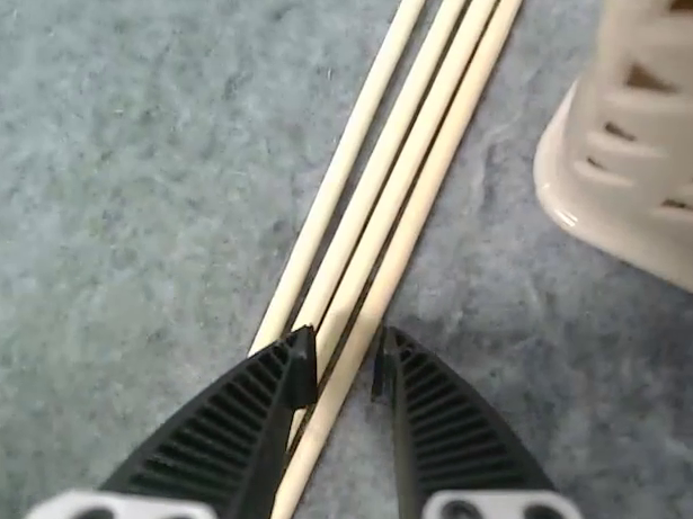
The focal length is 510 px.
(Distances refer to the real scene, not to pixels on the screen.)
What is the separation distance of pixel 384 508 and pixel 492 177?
3.43 inches

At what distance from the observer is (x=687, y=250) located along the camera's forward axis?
0.343ft

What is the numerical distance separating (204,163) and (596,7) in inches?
4.65

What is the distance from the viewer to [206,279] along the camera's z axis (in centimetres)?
14.9

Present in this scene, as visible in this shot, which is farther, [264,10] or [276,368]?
[264,10]

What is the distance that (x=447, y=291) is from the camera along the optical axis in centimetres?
12.9

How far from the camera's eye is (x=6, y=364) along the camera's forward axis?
16.2cm

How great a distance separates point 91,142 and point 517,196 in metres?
0.136

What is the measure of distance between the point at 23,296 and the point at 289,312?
0.092m

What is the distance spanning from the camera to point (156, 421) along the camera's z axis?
145 millimetres

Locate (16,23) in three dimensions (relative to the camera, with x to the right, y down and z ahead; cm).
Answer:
(-12.5, -9.0, 19.4)

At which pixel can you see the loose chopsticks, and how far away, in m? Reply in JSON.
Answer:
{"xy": [445, 146], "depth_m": 0.135}

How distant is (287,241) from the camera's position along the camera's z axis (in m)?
0.144

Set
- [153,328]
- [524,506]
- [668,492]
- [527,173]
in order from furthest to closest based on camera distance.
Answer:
[153,328]
[527,173]
[668,492]
[524,506]

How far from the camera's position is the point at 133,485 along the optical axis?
7.9 cm

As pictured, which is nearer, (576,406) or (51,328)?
(576,406)

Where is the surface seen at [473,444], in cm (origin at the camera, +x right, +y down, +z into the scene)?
(2.3, 3.3, 9.0)

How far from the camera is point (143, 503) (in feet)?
0.243
